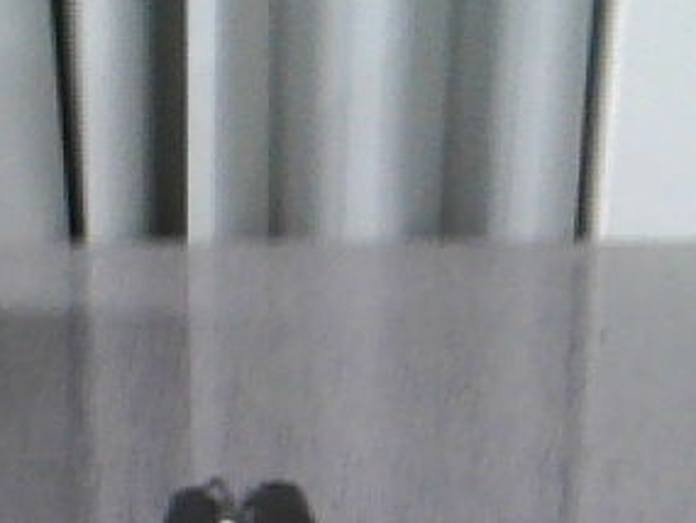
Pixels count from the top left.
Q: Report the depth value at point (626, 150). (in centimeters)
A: 77.8 centimeters
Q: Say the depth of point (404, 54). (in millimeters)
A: 745 millimeters
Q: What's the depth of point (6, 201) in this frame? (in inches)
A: 29.7 inches
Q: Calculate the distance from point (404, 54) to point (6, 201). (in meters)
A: 0.270 meters
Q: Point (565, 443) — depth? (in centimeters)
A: 47.6 centimeters
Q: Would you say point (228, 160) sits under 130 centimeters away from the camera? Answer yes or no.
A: yes
